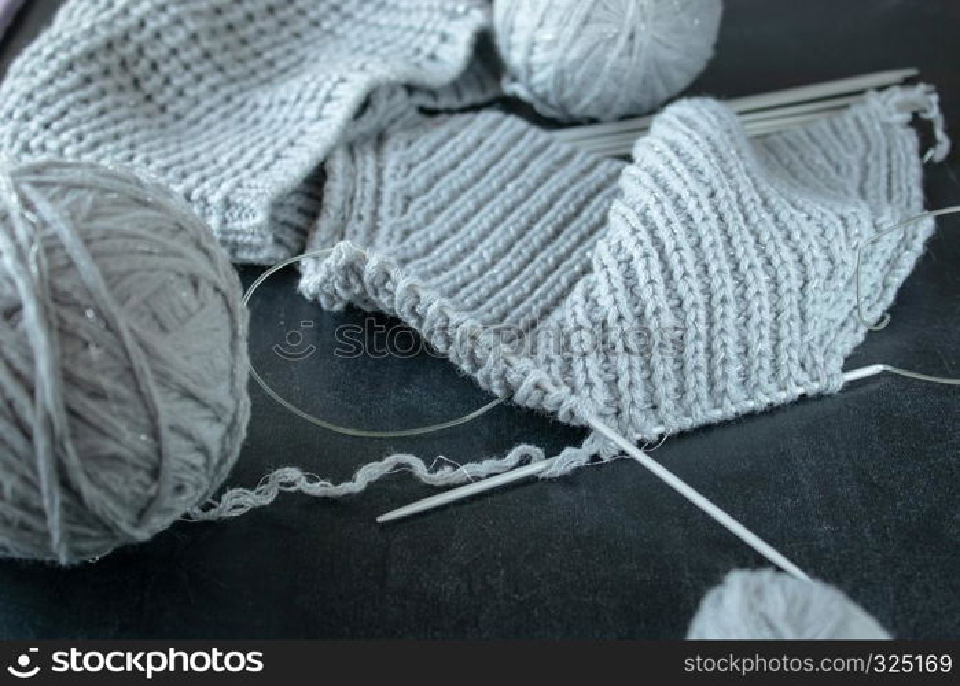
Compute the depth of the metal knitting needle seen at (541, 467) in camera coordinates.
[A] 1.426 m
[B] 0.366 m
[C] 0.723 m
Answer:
B
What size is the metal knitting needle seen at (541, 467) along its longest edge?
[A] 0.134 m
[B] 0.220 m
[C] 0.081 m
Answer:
A
